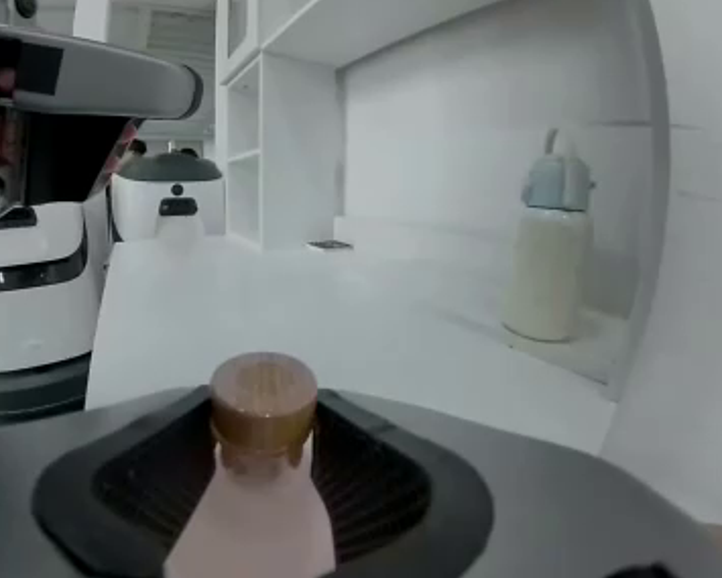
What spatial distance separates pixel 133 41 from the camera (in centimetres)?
181.4

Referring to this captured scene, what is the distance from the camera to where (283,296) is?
17.81 inches

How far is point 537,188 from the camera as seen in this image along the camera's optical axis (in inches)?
11.86

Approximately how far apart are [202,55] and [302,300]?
3665 mm

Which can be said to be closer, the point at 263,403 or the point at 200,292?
the point at 263,403

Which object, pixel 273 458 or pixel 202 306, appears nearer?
pixel 273 458

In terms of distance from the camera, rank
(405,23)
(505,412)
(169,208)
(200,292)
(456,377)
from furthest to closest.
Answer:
(169,208)
(405,23)
(200,292)
(456,377)
(505,412)

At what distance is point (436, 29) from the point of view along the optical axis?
20.97 inches

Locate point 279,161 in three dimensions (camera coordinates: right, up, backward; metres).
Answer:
(-0.193, 0.318, -0.705)

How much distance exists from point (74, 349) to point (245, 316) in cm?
114.4

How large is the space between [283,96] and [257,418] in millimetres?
789

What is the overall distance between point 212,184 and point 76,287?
74.7 cm

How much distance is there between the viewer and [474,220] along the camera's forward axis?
591 millimetres

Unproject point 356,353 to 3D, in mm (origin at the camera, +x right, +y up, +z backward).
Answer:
(-3, -65, -316)

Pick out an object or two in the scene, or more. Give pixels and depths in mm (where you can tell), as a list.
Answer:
- small bottle [245,568]
- brown cork-like cap [265,412]: 87 mm

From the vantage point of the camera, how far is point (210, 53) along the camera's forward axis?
98.29 inches

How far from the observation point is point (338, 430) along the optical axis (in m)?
0.09

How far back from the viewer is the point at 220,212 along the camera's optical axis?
126.3 cm
